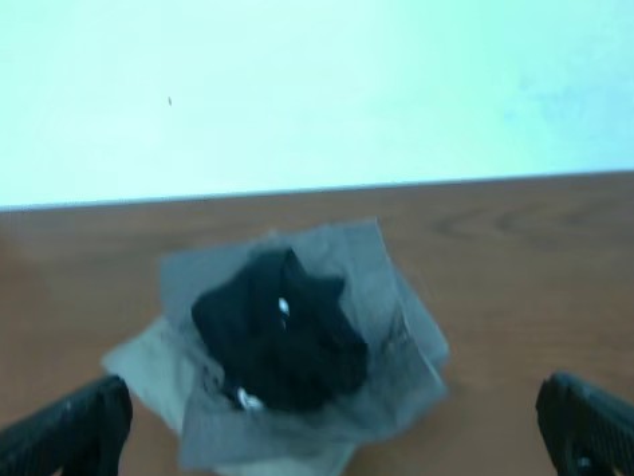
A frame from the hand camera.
Q: to reach the grey garment located at column 229, row 436 the gripper should move how much each direction in its frame
[A] 9.2 centimetres to the left, then 24.7 centimetres down, then 19.5 centimetres forward [B] 9.2 centimetres to the right, then 24.7 centimetres up, then 19.5 centimetres forward [C] 9.2 centimetres to the right, then 24.7 centimetres down, then 19.5 centimetres forward [D] 9.2 centimetres to the left, then 24.7 centimetres up, then 19.5 centimetres forward
A: A
Q: Is the black garment located at column 288, row 353 to your left, gripper-wise?
[A] Yes [B] No
A: A
Q: What's the camera depth reading for the black garment located at column 288, row 353?
[A] 20.0 centimetres [B] 40.0 centimetres
A: B
